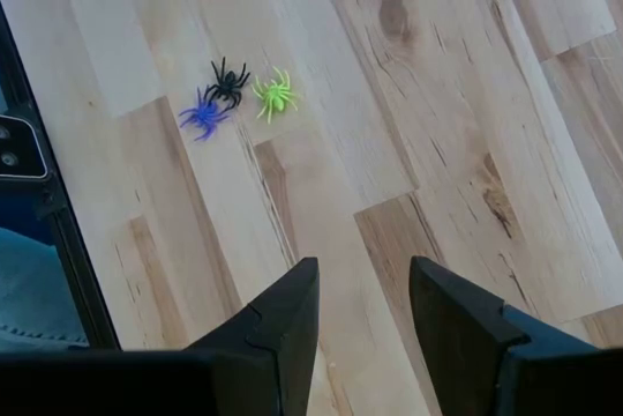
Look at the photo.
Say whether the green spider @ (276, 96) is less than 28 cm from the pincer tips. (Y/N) Y
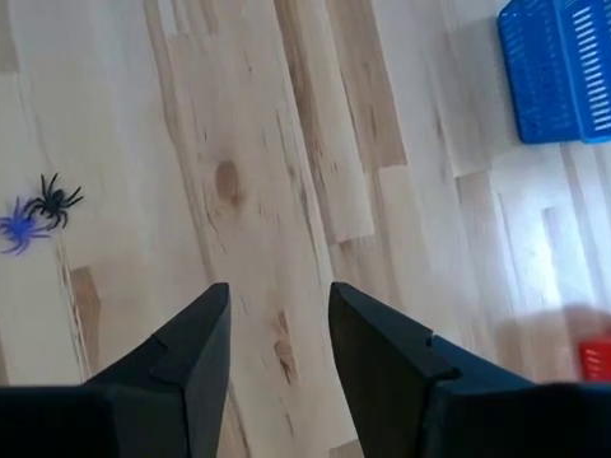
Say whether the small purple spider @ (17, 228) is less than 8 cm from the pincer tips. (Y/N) N
